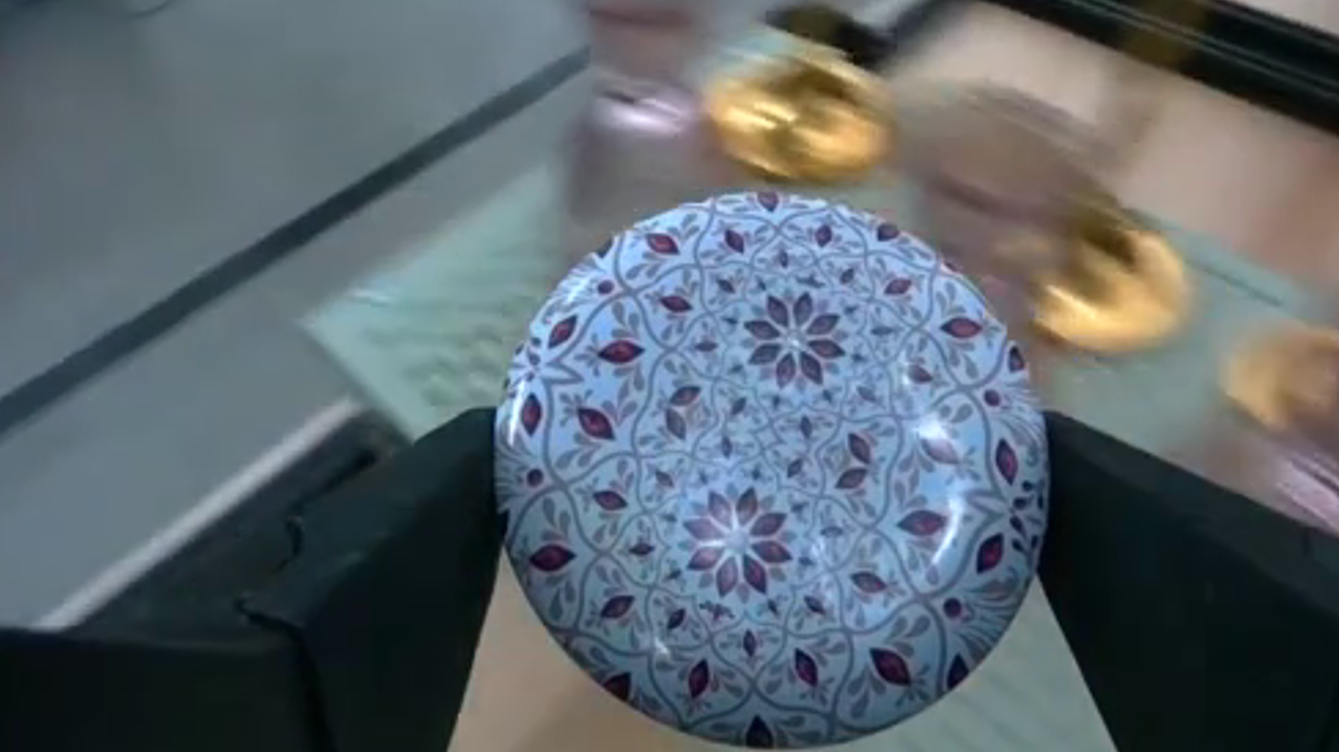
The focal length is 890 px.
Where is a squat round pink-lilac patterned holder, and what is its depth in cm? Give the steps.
Pixel: (772, 465)
Edges: (498, 469), (1046, 469)
Span in pixels = 1046 - 498 = 548 px
Actual span ≈ 6.0 cm
Distance from the camera = focal length × actual span / span in pixels = 890 × 6.0 / 548 = 9.7 cm
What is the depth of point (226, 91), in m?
2.055
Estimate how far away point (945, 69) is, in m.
0.569
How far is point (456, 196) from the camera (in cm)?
181.1
